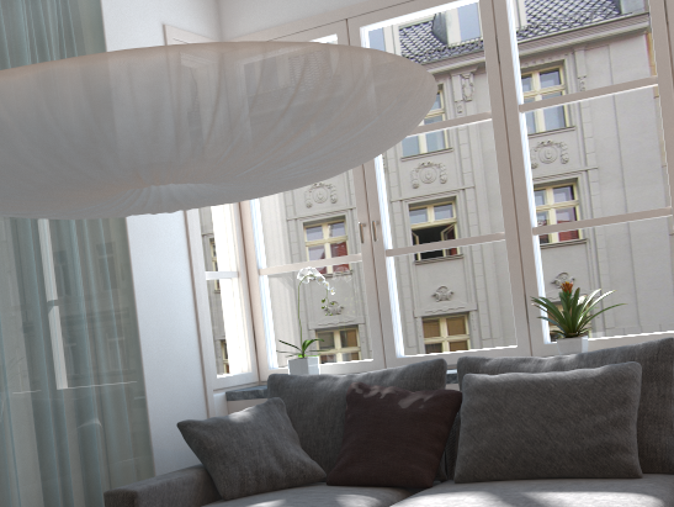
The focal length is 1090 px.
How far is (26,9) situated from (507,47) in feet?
6.67

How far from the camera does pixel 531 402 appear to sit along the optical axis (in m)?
3.98

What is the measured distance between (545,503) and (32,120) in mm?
2062

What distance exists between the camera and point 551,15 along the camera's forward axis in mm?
61090

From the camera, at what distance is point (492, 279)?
62694mm

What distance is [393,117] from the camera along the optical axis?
8.63 ft

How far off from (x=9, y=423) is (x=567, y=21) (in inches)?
2354

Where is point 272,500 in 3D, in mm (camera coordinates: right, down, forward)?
(-236, 916, 3992)

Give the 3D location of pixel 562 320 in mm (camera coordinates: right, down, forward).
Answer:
(912, 276, 4538)

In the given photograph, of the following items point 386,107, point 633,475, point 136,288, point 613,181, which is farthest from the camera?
point 613,181

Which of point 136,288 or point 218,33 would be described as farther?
point 218,33

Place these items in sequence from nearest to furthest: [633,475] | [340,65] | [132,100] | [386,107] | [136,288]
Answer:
[132,100], [340,65], [386,107], [633,475], [136,288]

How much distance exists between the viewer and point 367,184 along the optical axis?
516 cm

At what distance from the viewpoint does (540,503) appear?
3.44m

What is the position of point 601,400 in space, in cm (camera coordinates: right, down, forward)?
(92, 51, 387)

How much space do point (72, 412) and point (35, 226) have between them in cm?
73

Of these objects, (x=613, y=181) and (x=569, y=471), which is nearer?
(x=569, y=471)

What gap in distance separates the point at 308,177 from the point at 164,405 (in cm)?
211

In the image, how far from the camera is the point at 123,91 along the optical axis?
7.11 feet

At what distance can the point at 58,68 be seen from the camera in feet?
7.02

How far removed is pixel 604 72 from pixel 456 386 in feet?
189

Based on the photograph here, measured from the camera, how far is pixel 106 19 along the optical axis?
15.4 feet
